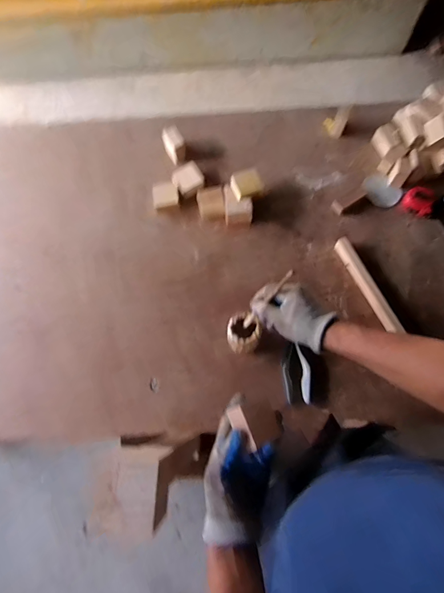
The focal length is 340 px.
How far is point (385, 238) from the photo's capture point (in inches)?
31.54

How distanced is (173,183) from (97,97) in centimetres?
128.1

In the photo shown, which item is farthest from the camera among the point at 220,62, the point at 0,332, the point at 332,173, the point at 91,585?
the point at 220,62

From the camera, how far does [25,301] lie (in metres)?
0.79

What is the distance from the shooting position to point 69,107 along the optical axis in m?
1.70

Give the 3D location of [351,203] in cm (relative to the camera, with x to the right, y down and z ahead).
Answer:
(30.8, -22.1, 81.0)

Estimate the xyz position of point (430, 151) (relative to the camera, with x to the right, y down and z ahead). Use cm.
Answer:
(48.6, -33.8, 79.3)

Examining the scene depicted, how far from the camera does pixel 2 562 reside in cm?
131.2

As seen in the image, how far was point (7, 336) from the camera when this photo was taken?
30.33 inches

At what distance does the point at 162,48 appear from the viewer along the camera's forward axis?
177.2 cm

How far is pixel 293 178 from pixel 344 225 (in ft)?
0.58

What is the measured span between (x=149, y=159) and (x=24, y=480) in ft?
4.41

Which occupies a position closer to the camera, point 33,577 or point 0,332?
point 0,332

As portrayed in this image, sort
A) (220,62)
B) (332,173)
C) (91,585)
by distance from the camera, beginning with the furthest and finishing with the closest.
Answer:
(220,62), (91,585), (332,173)

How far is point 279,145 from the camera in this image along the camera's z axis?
88.9cm

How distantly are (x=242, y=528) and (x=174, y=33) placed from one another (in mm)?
2081

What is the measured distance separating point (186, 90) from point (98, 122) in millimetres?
1027

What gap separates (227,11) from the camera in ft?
5.32

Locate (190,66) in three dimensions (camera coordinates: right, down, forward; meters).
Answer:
(-0.174, -1.259, 1.861)

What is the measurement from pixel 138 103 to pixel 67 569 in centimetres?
205.8

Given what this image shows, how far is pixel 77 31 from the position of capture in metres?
1.69

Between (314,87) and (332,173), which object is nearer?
(332,173)

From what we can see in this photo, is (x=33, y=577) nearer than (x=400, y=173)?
No
